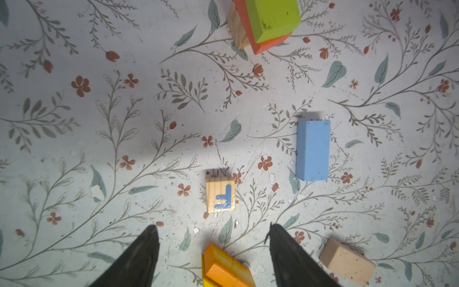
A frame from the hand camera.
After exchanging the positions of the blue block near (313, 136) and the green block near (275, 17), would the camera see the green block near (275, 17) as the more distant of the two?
yes

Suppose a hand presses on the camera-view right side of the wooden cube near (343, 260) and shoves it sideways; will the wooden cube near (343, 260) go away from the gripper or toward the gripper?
toward the gripper

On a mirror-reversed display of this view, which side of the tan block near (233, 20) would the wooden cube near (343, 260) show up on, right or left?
left

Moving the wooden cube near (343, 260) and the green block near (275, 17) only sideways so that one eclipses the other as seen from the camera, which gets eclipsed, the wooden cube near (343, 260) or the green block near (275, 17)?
the wooden cube

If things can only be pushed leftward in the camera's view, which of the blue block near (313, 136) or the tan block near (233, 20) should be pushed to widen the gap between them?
the tan block

